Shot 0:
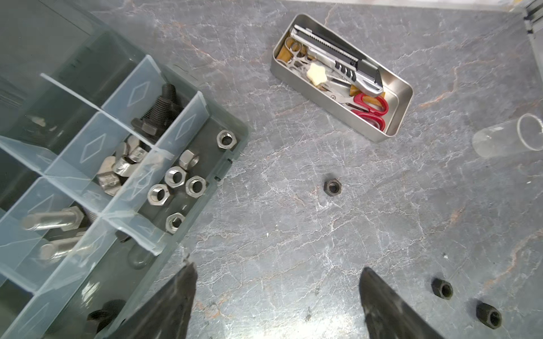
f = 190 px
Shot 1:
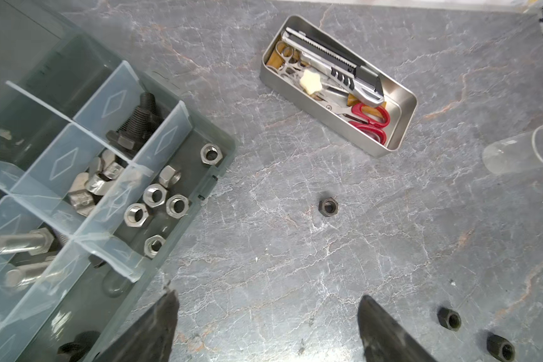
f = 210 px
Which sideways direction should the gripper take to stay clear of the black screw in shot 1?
right
